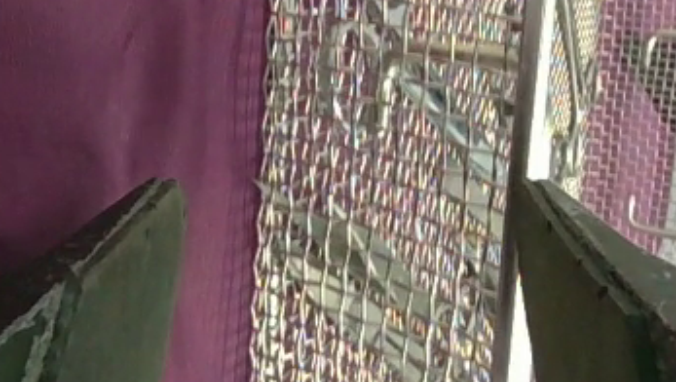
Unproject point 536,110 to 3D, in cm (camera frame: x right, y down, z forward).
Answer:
(3.5, -1.5, 14.9)

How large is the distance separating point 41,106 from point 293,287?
0.241ft

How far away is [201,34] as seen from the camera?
0.562ft

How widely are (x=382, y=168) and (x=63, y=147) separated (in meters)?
0.062

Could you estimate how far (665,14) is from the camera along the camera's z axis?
1.460 feet

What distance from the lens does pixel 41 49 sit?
0.450ft

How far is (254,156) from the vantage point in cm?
19.0

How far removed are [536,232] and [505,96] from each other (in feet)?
0.107

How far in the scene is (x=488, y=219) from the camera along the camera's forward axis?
0.159 meters

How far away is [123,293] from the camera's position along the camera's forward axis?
0.116 meters

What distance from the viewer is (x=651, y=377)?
85mm

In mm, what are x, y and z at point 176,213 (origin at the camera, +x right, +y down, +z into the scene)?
(-28, 3, 146)

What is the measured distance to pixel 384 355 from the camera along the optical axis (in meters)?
0.179

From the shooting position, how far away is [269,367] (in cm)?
20.0

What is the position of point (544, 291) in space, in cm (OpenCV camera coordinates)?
(3.1, 1.4, 12.7)

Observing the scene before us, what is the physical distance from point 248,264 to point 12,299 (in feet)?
0.337
